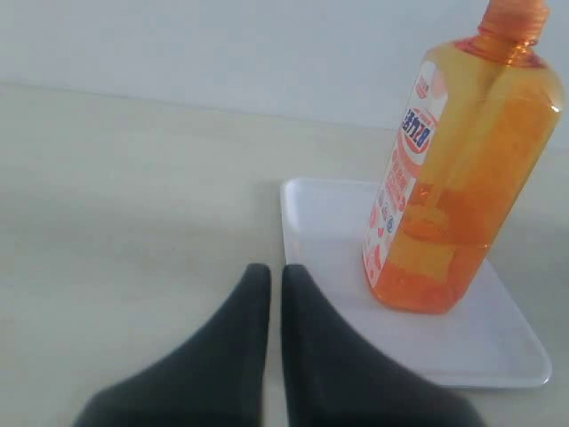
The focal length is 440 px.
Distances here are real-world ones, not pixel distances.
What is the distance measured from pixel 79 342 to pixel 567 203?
1.869 feet

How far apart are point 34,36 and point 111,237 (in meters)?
0.370

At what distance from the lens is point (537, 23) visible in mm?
261

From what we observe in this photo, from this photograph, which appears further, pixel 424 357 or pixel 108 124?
pixel 108 124

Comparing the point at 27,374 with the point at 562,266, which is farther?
the point at 562,266

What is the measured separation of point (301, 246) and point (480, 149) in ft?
0.624

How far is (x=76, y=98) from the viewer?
636mm

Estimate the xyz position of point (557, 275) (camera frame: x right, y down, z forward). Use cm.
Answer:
(26.8, 8.0, 43.1)

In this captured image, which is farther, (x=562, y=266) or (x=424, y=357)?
(x=562, y=266)

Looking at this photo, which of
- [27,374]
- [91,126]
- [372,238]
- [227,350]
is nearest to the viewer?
[227,350]

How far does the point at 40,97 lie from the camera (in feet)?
2.053

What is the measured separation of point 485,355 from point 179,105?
20.26 inches

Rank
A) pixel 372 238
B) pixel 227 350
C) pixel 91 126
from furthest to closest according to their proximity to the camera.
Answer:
pixel 91 126, pixel 372 238, pixel 227 350

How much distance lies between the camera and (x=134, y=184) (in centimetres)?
47.3

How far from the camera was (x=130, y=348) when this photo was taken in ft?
1.008

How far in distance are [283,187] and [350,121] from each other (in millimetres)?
233

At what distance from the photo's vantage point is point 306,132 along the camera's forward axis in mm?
643

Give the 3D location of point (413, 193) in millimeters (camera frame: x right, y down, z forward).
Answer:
(94, 0, 316)

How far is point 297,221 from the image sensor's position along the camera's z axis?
45.1cm

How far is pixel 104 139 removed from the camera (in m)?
0.547

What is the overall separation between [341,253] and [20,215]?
0.302m

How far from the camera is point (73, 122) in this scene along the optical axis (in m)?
0.575

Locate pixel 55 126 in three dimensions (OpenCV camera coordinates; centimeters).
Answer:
(-28.7, -8.5, 55.8)
